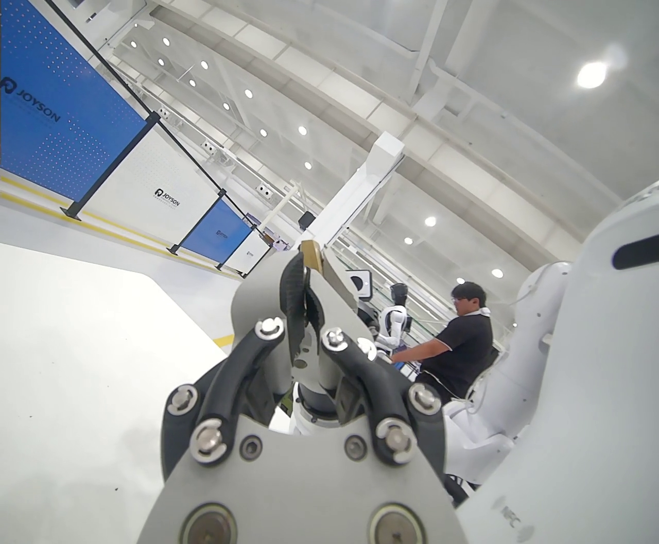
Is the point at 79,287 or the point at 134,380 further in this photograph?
the point at 79,287

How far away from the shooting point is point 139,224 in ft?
9.048

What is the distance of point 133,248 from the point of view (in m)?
2.484

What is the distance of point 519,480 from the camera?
0.548 ft

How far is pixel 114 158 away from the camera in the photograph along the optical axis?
2.032 metres

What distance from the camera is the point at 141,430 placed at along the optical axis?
11.86 inches

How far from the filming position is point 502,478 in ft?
0.601

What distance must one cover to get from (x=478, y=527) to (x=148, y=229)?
11.549 ft

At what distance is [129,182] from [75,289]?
2.479 metres

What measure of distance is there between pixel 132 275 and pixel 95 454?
0.500 metres

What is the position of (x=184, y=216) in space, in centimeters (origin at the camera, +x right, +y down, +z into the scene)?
(-168.9, -78.2, 323.4)

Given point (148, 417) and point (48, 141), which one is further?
point (48, 141)

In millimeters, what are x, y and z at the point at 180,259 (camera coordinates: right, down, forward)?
(-1851, -220, 3440)

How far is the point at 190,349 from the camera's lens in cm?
54.7

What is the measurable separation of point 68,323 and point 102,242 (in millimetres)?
2241

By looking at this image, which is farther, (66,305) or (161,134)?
(161,134)

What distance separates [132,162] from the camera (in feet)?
7.183

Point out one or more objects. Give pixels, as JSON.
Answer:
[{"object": "brass lock", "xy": [310, 256]}]
